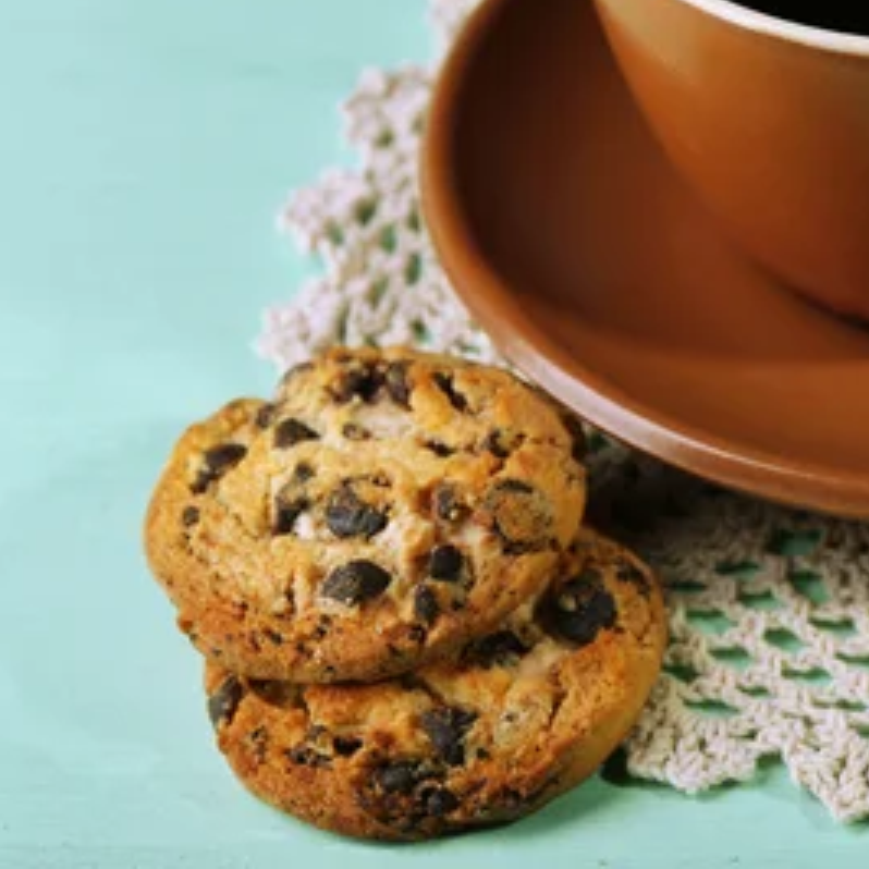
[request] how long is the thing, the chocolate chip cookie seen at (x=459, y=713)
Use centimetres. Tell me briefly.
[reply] The maximum extent of the chocolate chip cookie seen at (x=459, y=713) is roughly 5.6 cm.
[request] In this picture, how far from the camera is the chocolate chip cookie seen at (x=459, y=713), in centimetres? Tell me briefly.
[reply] Looking through the camera, the chocolate chip cookie seen at (x=459, y=713) is about 43.8 cm away.
